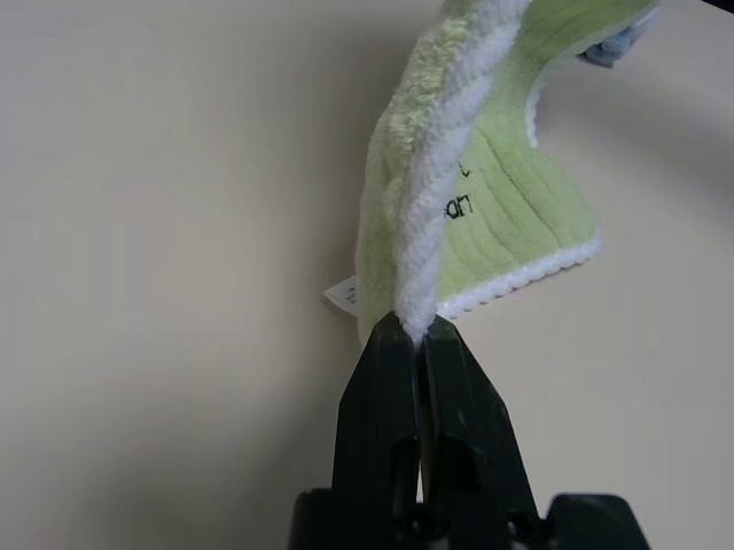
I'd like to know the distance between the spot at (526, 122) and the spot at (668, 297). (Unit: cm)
12.4 centimeters
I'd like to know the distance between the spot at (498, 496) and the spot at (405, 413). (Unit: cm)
2.0 centimeters
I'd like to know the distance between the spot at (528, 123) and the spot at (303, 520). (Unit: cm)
25.4 centimeters
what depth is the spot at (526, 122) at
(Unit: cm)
25.7 centimeters
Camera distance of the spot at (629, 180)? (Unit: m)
0.306 meters
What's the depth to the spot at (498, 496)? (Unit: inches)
2.6 inches
